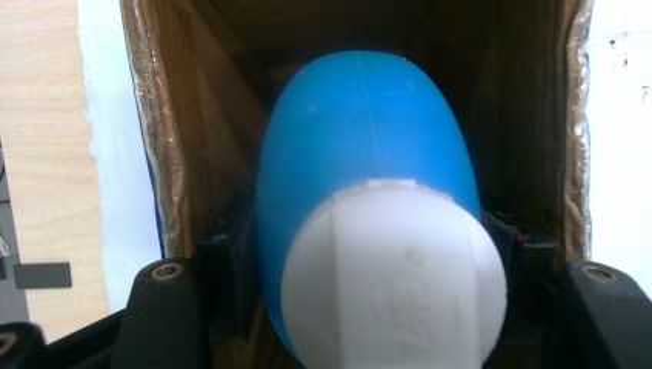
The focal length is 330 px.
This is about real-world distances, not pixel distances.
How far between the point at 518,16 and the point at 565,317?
76 mm

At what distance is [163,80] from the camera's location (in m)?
0.08

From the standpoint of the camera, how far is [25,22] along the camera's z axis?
248mm

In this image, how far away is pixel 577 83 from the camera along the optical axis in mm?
73

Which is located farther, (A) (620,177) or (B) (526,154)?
(A) (620,177)

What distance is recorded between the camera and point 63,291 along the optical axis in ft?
0.90

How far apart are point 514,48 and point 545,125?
0.085 ft

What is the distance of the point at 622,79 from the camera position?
0.23 meters

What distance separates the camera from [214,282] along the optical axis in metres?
0.07

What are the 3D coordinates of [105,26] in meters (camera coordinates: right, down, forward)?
(-0.159, -0.114, 0.239)

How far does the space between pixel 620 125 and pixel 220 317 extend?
0.955 ft

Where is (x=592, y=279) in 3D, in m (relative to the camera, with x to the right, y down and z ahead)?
(0.050, 0.018, 0.063)

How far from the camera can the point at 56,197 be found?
0.865ft

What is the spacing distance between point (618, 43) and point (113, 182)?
0.38 m

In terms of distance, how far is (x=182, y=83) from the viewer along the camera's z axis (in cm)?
8.7

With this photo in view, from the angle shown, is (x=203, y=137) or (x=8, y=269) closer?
(x=203, y=137)

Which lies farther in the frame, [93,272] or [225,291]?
[93,272]

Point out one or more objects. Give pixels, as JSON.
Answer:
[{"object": "white cap", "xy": [362, 191]}]
